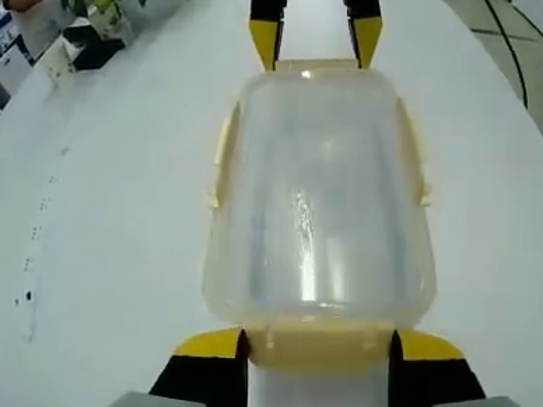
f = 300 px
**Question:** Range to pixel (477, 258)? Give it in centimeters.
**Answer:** 17.6 cm or so.

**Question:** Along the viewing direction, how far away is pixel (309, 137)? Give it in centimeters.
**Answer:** I'd say 21.2 cm.

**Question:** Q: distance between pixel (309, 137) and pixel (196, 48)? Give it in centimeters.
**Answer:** I get 29.0 cm.

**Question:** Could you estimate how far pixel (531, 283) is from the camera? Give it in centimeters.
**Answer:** Its depth is about 15.3 cm.

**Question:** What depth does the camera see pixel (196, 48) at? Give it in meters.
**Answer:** Approximately 0.388 m.

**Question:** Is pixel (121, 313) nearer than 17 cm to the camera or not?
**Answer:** no

